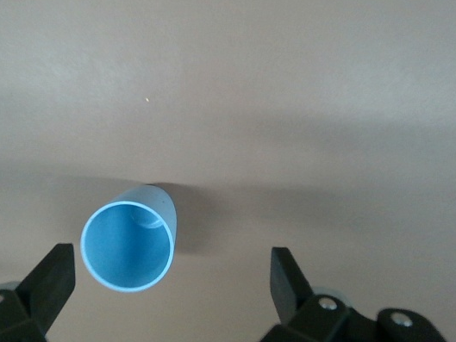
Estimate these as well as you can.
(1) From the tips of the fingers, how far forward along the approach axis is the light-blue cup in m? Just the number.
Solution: 0.189
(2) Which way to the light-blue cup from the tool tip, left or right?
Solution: left
